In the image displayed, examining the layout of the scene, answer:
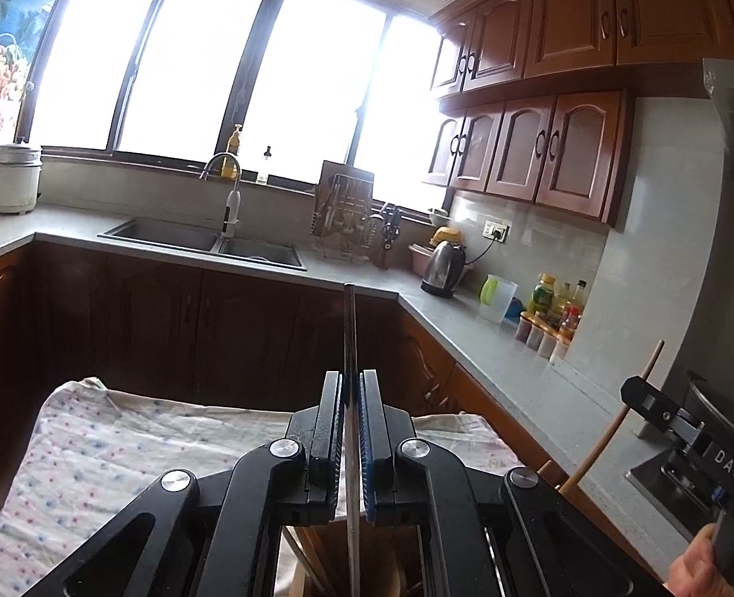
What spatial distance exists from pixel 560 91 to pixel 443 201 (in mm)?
1171

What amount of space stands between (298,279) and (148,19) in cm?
173.3

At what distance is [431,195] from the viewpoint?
6.708ft

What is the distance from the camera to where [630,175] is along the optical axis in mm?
762

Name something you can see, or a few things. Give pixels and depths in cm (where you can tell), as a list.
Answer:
- grey countertop (456, 310)
- floral cloth (106, 465): 32.5 cm
- dish rack (344, 218): 157.5 cm
- double sink (204, 241)

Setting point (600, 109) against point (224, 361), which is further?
point (224, 361)

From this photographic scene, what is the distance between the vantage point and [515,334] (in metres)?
1.18

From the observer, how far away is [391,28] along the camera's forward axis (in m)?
1.64

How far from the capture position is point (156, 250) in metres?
1.02

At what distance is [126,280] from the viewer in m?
1.02

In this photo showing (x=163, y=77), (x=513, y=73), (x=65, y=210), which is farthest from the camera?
(x=163, y=77)

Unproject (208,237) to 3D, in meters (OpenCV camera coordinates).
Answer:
(-0.695, -0.269, 1.429)

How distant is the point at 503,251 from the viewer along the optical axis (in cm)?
161.5

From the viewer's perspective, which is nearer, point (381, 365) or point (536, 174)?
point (536, 174)

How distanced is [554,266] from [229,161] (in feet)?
4.96

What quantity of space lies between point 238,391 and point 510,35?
1.80 metres

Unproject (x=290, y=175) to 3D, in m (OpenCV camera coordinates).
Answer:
(-0.403, -0.650, 1.768)

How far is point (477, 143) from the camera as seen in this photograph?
1427 mm
